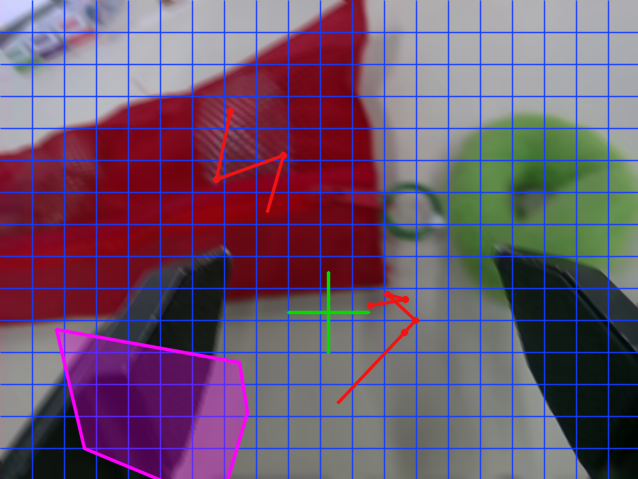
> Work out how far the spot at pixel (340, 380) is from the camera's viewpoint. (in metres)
0.132 meters.
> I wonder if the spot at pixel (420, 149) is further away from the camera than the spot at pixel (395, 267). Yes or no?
Yes.
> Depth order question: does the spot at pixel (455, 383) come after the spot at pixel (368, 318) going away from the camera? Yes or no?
No.
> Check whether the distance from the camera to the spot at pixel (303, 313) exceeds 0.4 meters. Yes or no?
No.
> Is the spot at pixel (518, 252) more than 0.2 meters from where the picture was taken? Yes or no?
No.
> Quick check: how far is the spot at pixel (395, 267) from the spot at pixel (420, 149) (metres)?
0.058 meters.
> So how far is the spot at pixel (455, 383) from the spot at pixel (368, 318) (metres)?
0.036 meters.
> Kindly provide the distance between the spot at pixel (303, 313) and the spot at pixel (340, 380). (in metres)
0.029 meters.
